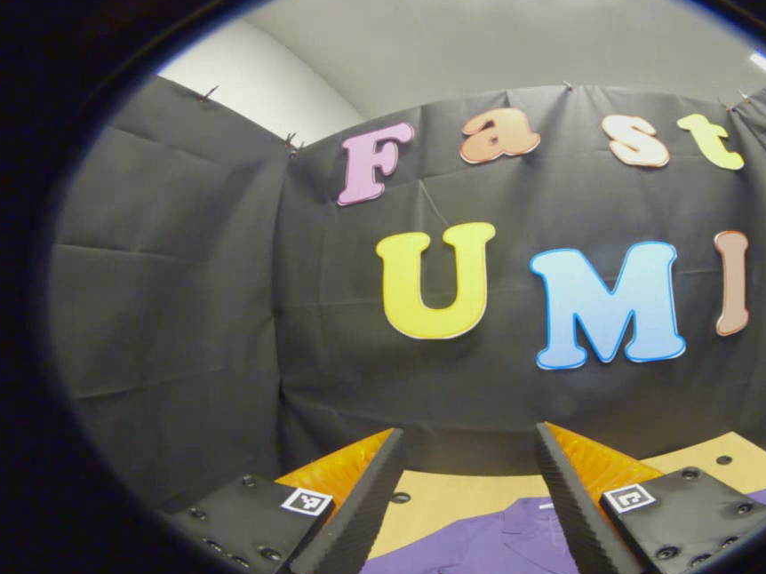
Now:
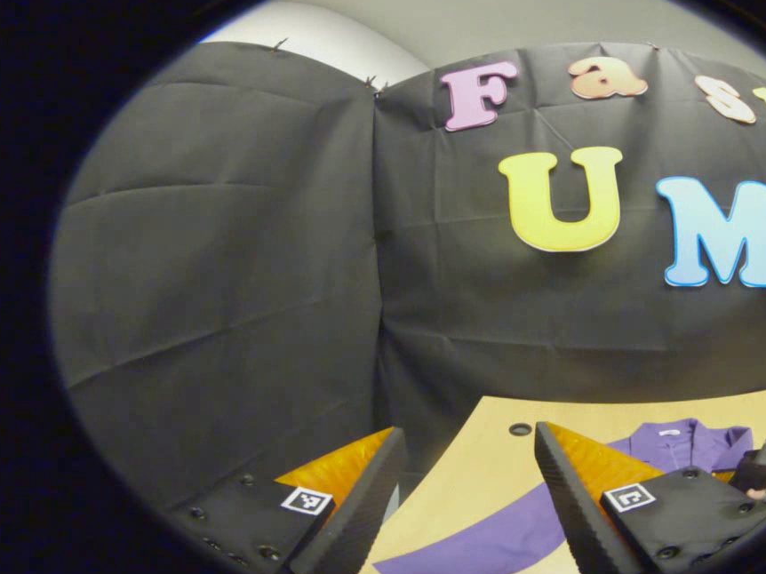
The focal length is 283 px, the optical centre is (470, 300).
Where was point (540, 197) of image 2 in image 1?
[411, 282]
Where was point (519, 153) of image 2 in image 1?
[396, 232]
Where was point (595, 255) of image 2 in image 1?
[465, 340]
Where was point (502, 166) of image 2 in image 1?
[379, 247]
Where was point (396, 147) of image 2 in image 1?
[295, 220]
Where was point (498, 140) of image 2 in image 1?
[380, 217]
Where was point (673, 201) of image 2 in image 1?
[547, 279]
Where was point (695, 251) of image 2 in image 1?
[571, 331]
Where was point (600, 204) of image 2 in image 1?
[467, 289]
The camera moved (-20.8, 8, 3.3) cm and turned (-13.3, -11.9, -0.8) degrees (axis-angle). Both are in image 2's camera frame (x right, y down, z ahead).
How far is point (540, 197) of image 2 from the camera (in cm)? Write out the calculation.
Match in image 1: (411, 282)
Lens distortion: too large to triangulate
Depth: about 77.9 cm
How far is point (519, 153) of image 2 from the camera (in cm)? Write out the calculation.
Match in image 1: (396, 232)
Lens distortion: too large to triangulate
Depth: about 78.7 cm
